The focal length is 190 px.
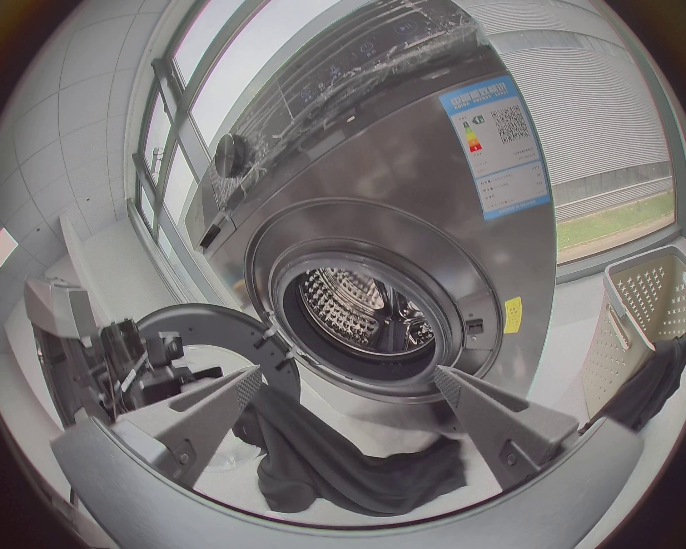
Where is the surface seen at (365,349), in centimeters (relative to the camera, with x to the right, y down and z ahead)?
(5.6, 19.7, 46.3)

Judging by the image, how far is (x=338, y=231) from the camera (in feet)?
0.701

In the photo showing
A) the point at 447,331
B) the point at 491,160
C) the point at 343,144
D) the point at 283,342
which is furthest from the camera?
the point at 283,342

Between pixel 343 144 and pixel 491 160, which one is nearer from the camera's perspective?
pixel 491 160

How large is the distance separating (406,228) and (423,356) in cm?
28.4

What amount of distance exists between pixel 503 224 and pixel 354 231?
0.150m

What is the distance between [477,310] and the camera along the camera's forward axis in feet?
0.625

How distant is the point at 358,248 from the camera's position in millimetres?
219

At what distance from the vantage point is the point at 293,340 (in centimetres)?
41.0

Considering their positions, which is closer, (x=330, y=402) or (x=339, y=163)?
(x=339, y=163)

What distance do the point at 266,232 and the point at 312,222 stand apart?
0.280 feet

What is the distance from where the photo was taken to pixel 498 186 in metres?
0.117

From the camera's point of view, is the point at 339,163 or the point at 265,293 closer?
the point at 339,163

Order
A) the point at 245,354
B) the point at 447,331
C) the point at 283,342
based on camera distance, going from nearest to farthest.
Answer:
the point at 447,331 < the point at 245,354 < the point at 283,342

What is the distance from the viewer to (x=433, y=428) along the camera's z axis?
0.399m

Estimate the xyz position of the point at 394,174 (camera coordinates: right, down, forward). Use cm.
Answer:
(4.4, -8.8, 14.9)

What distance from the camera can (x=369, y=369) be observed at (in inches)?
16.03

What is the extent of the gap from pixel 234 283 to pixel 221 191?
21.0 cm

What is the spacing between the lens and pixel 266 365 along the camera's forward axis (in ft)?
1.246

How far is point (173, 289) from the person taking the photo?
2553 mm

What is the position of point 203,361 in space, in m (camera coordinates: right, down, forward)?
(-0.284, 0.176, 0.300)

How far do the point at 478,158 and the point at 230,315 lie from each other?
17.81 inches

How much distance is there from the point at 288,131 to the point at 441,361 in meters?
0.364
